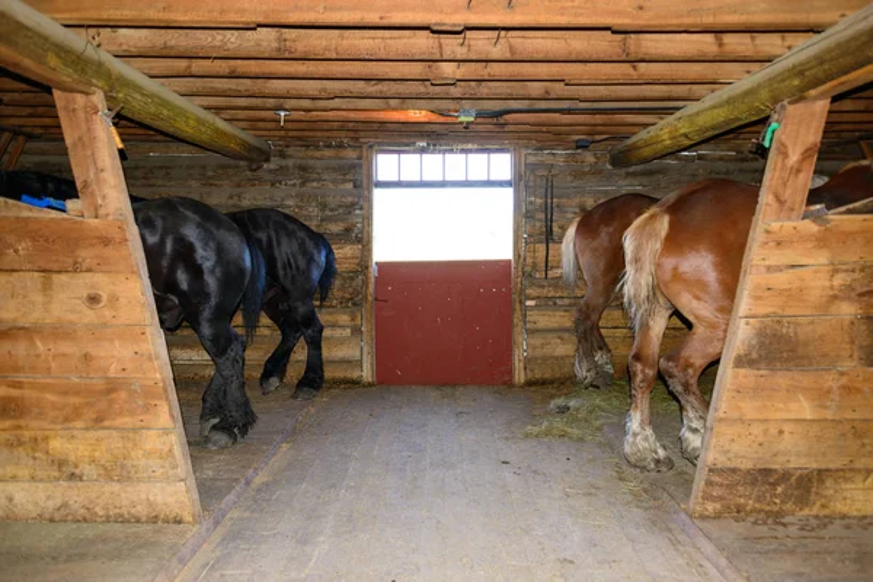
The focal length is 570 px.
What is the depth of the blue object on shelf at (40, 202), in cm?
388.7
